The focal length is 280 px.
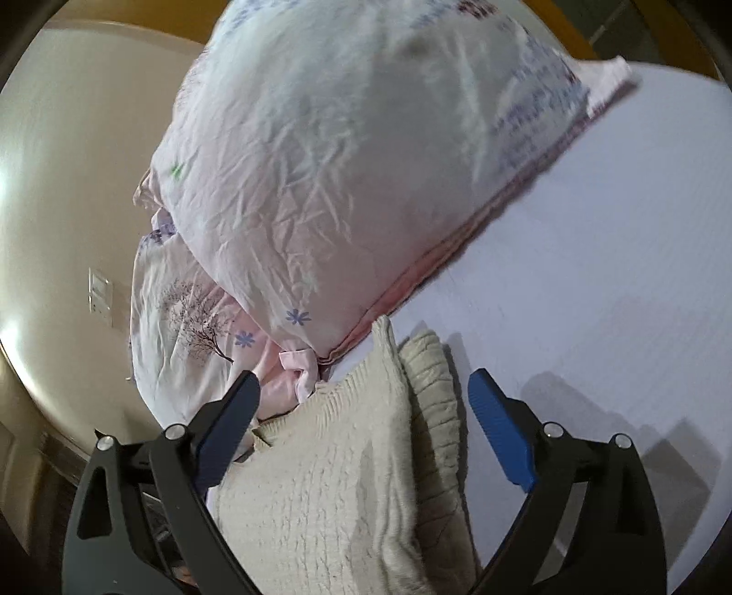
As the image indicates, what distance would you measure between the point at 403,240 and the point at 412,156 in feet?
0.221

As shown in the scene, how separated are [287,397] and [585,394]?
1.068 feet

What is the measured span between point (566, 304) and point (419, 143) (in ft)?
0.449

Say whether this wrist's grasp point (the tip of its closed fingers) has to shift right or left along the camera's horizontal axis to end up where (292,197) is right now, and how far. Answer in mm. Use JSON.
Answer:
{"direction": "left", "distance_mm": 57}

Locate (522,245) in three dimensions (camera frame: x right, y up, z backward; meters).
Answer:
(0.102, 0.037, -0.162)

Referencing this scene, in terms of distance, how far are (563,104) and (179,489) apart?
29.5 cm

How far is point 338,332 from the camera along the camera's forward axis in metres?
0.280

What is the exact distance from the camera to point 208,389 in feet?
1.150

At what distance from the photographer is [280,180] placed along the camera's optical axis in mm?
186

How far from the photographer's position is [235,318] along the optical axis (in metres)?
0.333

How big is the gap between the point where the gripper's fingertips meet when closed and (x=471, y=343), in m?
0.070

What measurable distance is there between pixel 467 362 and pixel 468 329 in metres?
0.023

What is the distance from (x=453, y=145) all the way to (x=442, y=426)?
0.178 meters

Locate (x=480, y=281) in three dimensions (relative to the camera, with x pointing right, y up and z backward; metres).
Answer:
(0.077, 0.014, -0.182)

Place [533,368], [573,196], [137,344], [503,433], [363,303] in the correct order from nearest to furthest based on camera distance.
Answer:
[503,433], [533,368], [573,196], [363,303], [137,344]

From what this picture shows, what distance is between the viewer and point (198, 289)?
1.061 ft

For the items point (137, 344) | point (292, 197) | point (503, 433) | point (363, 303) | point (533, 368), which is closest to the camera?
point (503, 433)

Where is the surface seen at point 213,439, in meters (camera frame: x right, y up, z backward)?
(-0.048, -0.043, -0.069)

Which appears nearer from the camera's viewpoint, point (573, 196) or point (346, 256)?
point (573, 196)

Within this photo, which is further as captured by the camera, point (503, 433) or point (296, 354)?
point (296, 354)

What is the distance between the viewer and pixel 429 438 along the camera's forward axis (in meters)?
0.135

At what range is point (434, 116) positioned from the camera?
0.507ft

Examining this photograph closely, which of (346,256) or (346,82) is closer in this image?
(346,82)

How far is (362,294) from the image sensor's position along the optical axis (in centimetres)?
24.8

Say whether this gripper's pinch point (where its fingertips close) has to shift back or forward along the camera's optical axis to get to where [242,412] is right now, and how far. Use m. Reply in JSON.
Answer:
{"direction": "back", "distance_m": 0.038}

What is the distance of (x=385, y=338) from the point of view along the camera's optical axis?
0.196 metres

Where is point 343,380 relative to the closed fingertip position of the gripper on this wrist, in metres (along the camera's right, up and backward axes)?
(-0.022, -0.035, -0.118)
